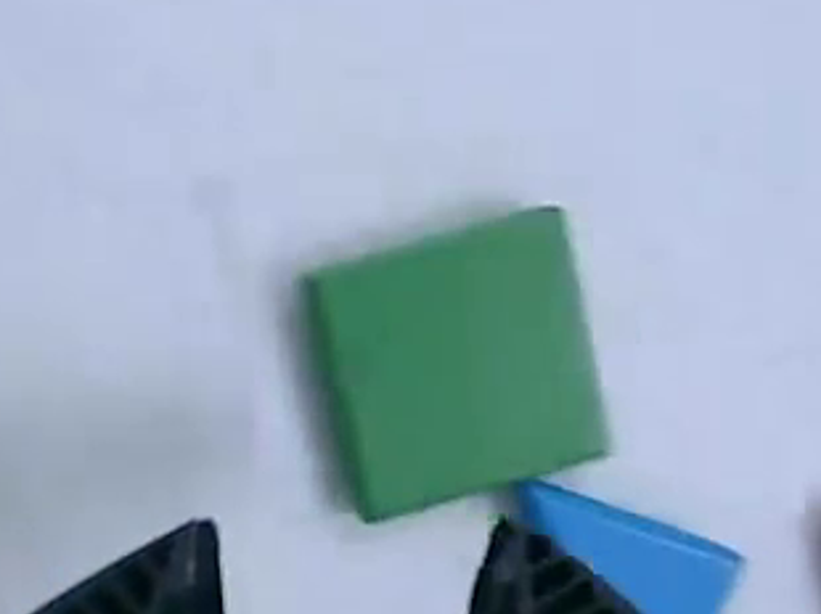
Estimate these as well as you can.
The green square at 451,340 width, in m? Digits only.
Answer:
0.036
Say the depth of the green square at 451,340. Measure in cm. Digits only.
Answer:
16.0
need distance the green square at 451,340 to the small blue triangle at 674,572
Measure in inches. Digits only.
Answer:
1.9
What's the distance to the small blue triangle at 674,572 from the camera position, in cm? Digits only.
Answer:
17.1
